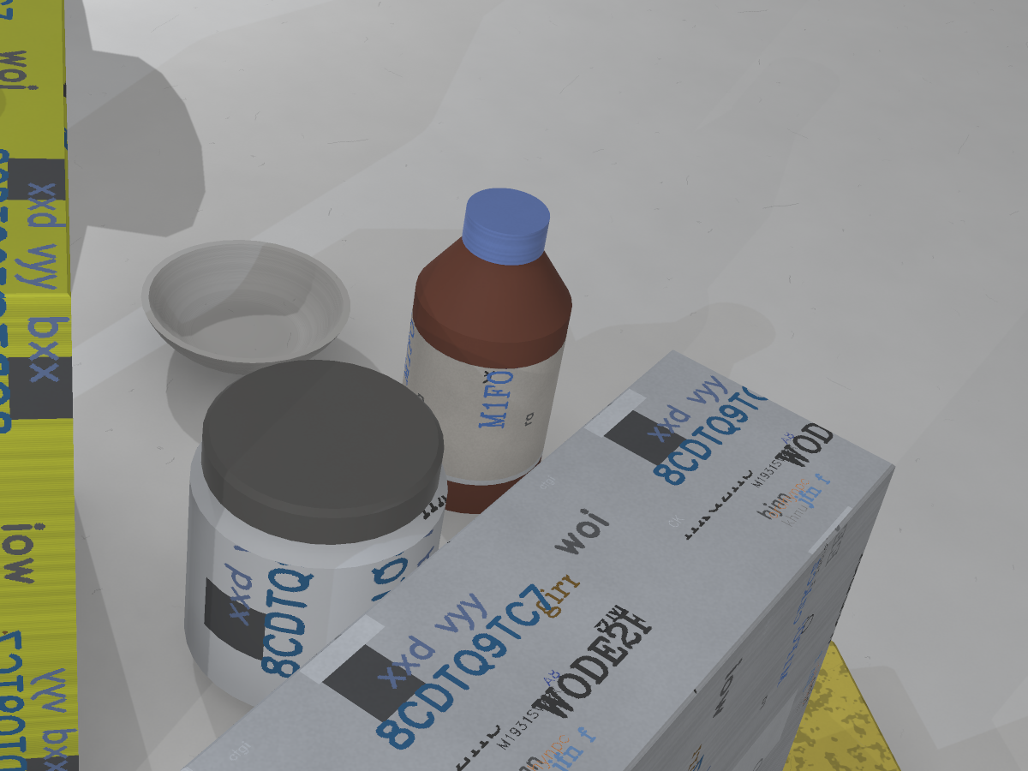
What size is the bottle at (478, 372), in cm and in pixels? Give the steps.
True span: about 12.7 cm
Endpoints: (452, 510), (514, 189)
Span in the image = sqrt((514 - 452)^2 + (510 - 189)^2) = 327 px
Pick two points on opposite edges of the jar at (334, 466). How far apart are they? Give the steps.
True span: about 10.0 cm
Endpoints: (185, 594), (417, 396)
Span in the image = sqrt((417 - 185)^2 + (594 - 396)^2) = 305 px
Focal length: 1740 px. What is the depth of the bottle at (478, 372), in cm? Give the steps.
Distance from the camera = focal length * true span / span in the image = 1740 * 12.7 / 327 = 67.6 cm
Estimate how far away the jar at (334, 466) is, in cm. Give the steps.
Distance from the camera = focal length * true span / span in the image = 1740 * 10.0 / 305 = 57.0 cm
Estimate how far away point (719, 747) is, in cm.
36.2
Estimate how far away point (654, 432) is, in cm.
37.8
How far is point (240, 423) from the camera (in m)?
0.547
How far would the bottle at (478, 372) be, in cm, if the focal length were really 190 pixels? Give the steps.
Distance from the camera = focal length * true span / span in the image = 190 * 12.7 / 327 = 7.4 cm
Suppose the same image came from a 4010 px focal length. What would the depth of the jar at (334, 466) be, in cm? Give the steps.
Distance from the camera = focal length * true span / span in the image = 4010 * 10.0 / 305 = 131.5 cm
